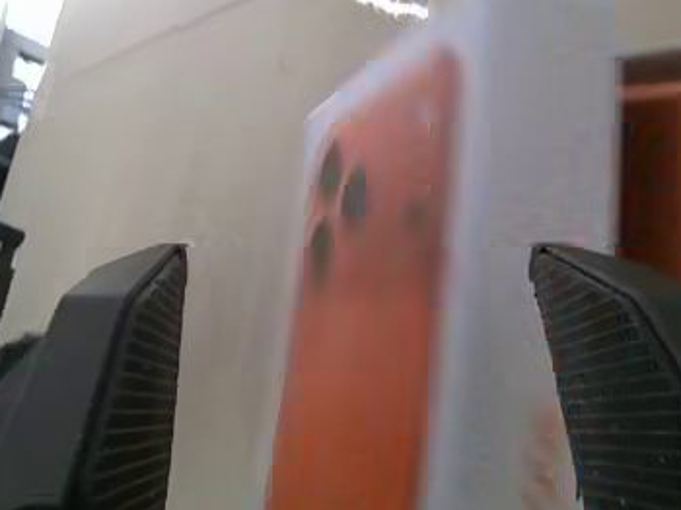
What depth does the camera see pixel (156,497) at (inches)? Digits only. 3.1
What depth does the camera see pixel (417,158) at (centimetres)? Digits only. 15.1
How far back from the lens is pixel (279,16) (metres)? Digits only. 0.347
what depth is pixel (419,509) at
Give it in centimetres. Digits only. 12.7
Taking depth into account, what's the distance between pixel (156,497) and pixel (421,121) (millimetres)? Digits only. 97
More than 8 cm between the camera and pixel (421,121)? yes
